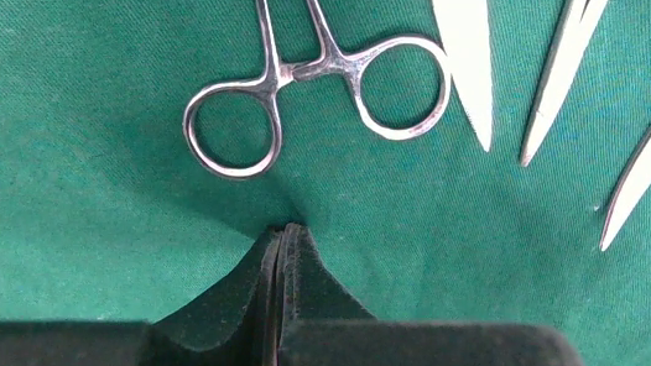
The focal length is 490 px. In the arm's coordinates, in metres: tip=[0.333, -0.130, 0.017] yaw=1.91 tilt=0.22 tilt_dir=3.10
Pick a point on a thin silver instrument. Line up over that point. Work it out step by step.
Thin silver instrument: pixel (280, 73)
Spot straight below the gripper: (281, 233)
Error right in the picture ≈ 0.001 m
Error up in the picture ≈ 0.056 m
Picture right, in the arm's axes = (cos(yaw), sin(yaw)) = (cos(1.91), sin(1.91)) = (-0.333, 0.943)
Picture up, in the arm's axes = (-sin(yaw), cos(yaw)) = (-0.943, -0.333)
Move = error right × picture right + error up × picture up = 0.001 × (-0.333, 0.943) + 0.056 × (-0.943, -0.333) = (-0.053, -0.018) m
Target = tip + move = (0.333, -0.130) + (-0.053, -0.018) = (0.280, -0.148) m
Length of the move = √((-0.053)² + (-0.018)²) = 0.056 m
Lined up already (within 0.02 m)? 0.056 ≥ 0.02, so no
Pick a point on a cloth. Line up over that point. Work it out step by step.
Cloth: pixel (76, 0)
Spot straight below the gripper: (281, 233)
Error right in the picture ≈ -0.040 m
Error up in the picture ≈ 0.073 m
Picture right, in the arm's axes = (cos(yaw), sin(yaw)) = (cos(1.91), sin(1.91)) = (-0.333, 0.943)
Picture up, in the arm's axes = (-sin(yaw), cos(yaw)) = (-0.943, -0.333)
Move = error right × picture right + error up × picture up = -0.040 × (-0.333, 0.943) + 0.073 × (-0.943, -0.333) = (-0.056, -0.062) m
Target = tip + move = (0.333, -0.130) + (-0.056, -0.062) = (0.277, -0.192) m
Length of the move = √((-0.056)² + (-0.062)²) = 0.084 m
Lined up already (within 0.02 m)? 0.084 ≥ 0.02, so no
